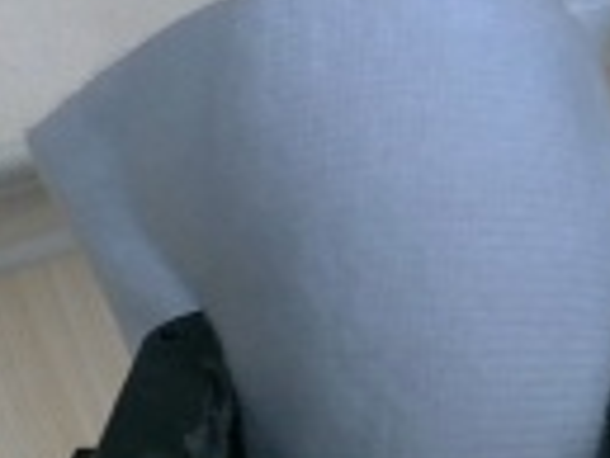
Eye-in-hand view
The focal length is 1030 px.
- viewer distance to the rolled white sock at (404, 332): 0.08m
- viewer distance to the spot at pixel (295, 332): 0.08m
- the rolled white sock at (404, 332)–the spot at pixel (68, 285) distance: 0.20m
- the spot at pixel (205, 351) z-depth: 0.09m
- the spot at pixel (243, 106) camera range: 0.09m
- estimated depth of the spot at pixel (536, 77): 0.09m
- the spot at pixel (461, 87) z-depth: 0.09m
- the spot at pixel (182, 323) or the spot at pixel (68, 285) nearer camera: the spot at pixel (182, 323)
